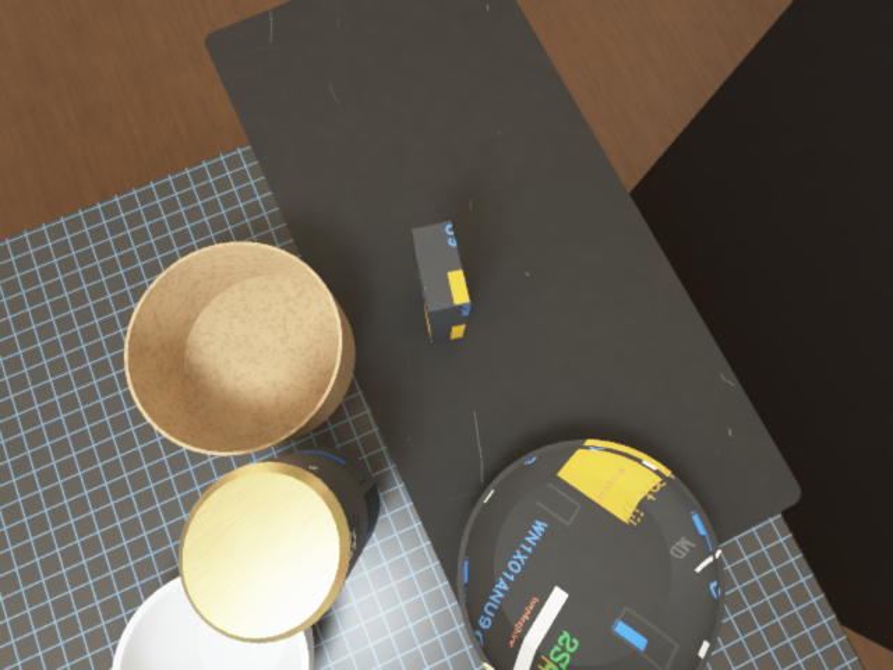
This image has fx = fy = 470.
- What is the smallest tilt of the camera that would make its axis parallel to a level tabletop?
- 80°
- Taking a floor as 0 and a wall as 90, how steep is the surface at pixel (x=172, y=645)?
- 46°
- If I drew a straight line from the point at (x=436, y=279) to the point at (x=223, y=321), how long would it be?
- 0.178 meters
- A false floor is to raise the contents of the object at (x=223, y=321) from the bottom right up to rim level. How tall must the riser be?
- 0.055 meters
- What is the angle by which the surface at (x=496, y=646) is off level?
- 41°
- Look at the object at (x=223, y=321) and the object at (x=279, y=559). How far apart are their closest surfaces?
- 0.007 meters
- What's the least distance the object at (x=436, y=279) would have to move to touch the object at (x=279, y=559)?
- 0.090 meters
